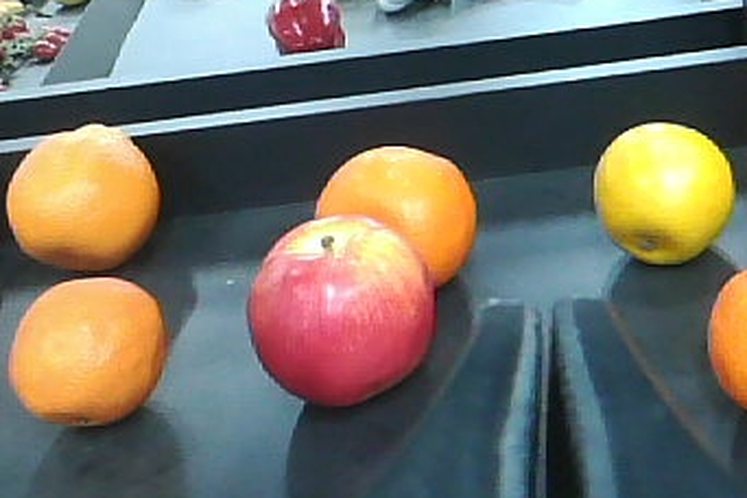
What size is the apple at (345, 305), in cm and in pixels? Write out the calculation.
Real span ≈ 9.3 cm
Edges: (255, 351), (425, 266)
Span in pixels = sqrt((425 - 255)^2 + (351 - 266)^2) = 190 px
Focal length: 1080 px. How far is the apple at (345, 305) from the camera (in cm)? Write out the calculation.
Depth = focal length * real span / span in pixels = 1080 * 9.3 / 190 = 52.9 cm
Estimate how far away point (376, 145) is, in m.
0.788
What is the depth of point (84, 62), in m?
1.102
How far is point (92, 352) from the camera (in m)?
0.548
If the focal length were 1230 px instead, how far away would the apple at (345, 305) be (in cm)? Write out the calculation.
Depth = focal length * real span / span in pixels = 1230 * 9.3 / 190 = 60.2 cm
